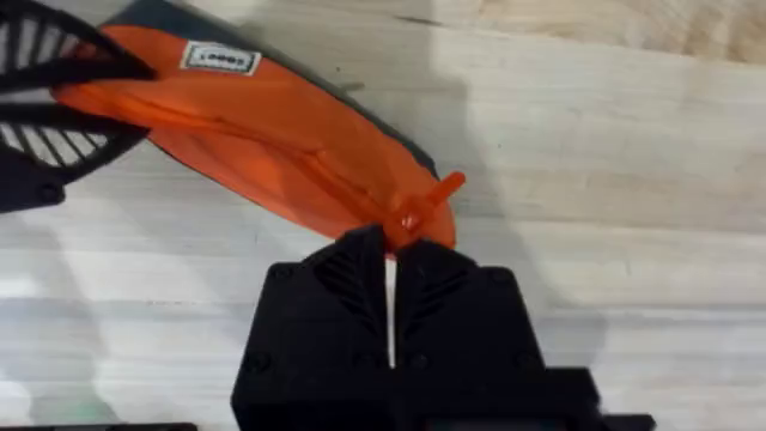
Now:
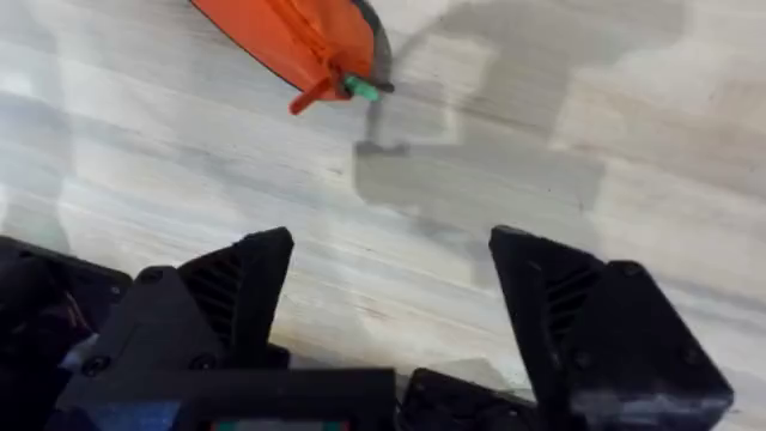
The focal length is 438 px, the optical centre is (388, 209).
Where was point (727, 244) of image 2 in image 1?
[741, 271]
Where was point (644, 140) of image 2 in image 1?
[681, 211]
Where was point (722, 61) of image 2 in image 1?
[747, 139]
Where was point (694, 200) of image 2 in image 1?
[719, 246]
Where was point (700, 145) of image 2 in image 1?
[726, 205]
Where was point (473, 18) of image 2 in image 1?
[530, 140]
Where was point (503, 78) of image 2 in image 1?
[559, 185]
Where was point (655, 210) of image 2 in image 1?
[687, 259]
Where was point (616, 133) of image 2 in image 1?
[658, 210]
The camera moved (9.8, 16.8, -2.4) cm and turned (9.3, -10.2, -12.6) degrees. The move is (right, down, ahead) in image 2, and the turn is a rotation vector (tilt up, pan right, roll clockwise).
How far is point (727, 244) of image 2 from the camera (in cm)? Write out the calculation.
In image 1: (741, 271)
Lens distortion: small
Without the rotation = (741, 271) rotated by (-9.3, 10.2, 12.6) degrees = (882, 472)
Disparity in y = 472 - 244 = 228 px
Pixels from centre = 472 - 209 = 263 px
Depth = (focal length * move down - pixels from centre * move ahead) / disparity = (438 * 16.8 - 263 * (-2.4)) / 228 = (7358.4 - (-631.2)) / 228 = 7989.6 / 228 = 35.0 cm
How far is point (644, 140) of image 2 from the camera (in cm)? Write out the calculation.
In image 1: (681, 211)
Lens distortion: small
Without the rotation = (681, 211) rotated by (-9.3, 10.2, 12.6) degrees = (804, 375)
Disparity in y = 375 - 140 = 235 px
Pixels from centre = 375 - 209 = 166 px
Depth = (focal length * move down - pixels from centre * move ahead) / disparity = (438 * 16.8 - 166 * (-2.4)) / 235 = (7358.4 - (-398.4)) / 235 = 7756.8 / 235 = 33.0 cm
